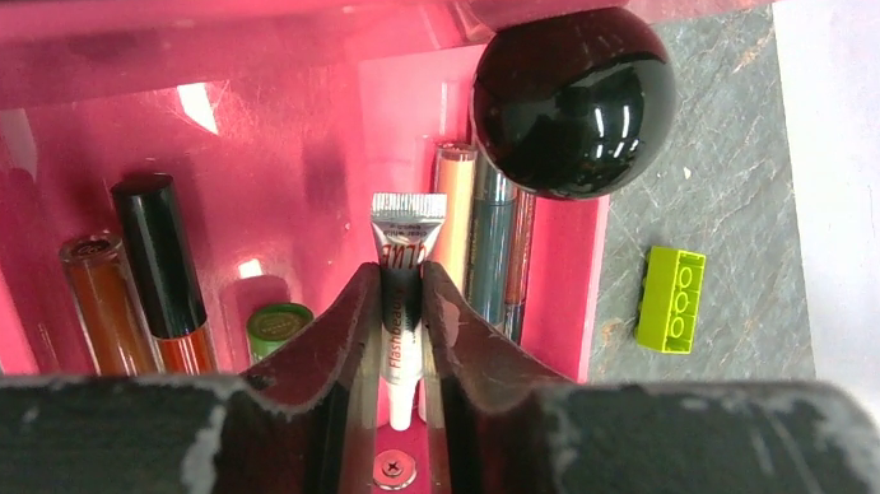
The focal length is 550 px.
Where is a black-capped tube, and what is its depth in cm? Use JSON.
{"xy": [158, 260], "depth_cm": 12.9}
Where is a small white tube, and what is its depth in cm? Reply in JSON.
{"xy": [408, 225], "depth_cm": 12.3}
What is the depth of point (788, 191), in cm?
46.2
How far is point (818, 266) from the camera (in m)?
0.50
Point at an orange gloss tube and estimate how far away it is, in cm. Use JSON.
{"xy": [107, 304], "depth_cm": 12.3}
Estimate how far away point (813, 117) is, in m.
0.46
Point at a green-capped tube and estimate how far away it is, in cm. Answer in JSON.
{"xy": [276, 327], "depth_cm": 15.3}
